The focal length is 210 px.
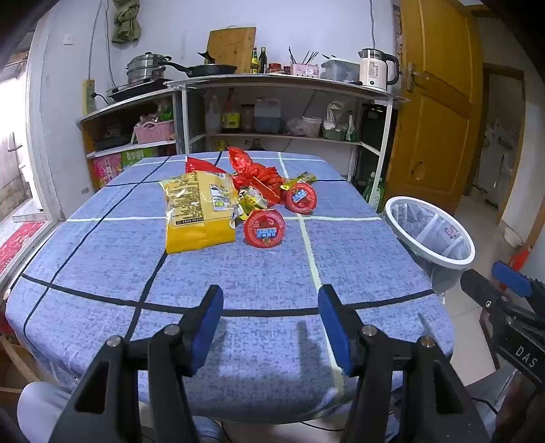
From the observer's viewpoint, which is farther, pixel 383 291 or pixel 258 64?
pixel 258 64

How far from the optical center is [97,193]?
0.358 m

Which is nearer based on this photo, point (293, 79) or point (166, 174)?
point (166, 174)

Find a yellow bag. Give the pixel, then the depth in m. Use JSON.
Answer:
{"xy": [199, 213], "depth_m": 0.231}

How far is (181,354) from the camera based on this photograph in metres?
0.064

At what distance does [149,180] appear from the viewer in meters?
0.412

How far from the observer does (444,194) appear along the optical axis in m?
1.110

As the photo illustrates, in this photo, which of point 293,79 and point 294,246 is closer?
point 294,246

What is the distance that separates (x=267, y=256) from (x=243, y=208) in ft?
0.283

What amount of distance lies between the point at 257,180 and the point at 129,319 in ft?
0.781

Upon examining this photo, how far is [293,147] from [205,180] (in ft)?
4.050

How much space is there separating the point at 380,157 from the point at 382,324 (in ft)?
3.392

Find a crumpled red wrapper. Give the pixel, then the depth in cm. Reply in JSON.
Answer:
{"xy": [262, 176], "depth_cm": 32.0}

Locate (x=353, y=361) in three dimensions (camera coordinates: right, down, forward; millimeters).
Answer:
(31, 47, 63)

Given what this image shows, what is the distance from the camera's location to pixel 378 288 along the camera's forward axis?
0.629 ft

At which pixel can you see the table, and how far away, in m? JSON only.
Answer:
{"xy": [238, 279], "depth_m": 0.199}

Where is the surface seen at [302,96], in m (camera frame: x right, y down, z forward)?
(0.217, -0.888, 1.137)

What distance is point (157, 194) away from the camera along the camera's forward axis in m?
0.350

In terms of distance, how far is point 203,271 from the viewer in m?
0.204

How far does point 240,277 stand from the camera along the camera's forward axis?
7.89 inches
